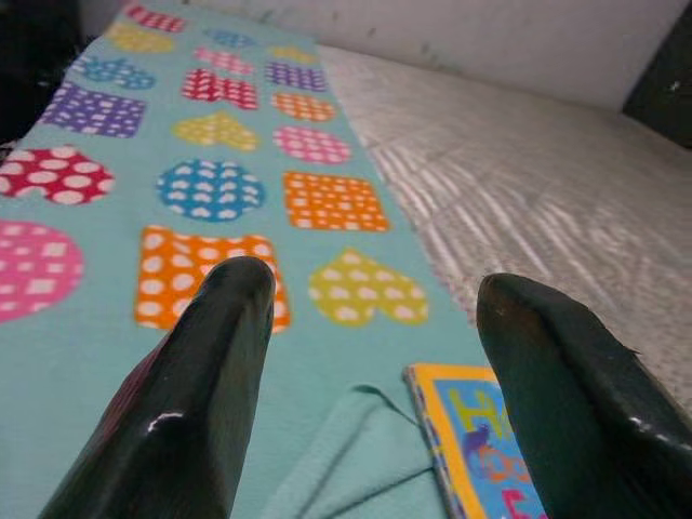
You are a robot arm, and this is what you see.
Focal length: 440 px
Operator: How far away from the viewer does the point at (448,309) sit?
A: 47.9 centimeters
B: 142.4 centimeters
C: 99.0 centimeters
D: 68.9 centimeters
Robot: A
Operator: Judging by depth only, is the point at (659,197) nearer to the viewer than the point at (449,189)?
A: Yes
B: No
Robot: B
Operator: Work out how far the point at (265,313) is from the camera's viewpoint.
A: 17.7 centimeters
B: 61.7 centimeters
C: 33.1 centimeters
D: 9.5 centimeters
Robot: D
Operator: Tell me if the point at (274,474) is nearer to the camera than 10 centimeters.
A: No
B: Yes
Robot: A
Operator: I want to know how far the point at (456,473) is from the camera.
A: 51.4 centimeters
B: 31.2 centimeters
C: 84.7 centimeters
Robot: B
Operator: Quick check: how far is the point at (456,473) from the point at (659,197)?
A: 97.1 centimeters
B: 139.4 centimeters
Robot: A
